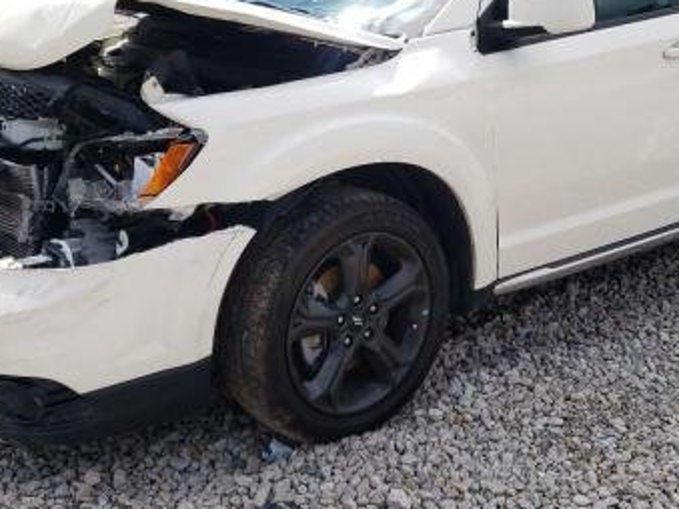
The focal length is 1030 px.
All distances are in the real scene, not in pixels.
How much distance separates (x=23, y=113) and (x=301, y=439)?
4.59ft

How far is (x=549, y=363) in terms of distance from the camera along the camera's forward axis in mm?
3985

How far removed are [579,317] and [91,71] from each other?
2246 mm

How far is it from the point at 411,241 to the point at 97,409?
1096mm

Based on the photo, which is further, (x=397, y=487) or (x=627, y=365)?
(x=627, y=365)

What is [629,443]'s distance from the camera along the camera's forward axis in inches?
135

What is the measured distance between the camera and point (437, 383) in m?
3.83

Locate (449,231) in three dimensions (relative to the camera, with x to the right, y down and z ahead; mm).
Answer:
(383, -80, 3563)

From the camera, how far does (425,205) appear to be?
355 centimetres

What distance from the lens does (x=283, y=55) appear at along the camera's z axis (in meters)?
3.53

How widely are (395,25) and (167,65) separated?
0.81m

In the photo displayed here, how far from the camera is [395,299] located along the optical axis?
3.40 m

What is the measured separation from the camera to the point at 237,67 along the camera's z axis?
3.54 meters

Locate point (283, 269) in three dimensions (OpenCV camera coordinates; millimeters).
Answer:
(-165, 43, 3094)

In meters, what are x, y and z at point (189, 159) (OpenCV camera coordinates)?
(-0.42, -0.27, 2.91)

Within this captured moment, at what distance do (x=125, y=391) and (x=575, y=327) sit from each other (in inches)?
80.5

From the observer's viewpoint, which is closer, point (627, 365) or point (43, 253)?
point (43, 253)

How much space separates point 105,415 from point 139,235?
52cm

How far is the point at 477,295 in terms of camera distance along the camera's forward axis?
3635 millimetres

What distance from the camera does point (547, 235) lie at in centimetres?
375

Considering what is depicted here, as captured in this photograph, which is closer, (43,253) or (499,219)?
(43,253)
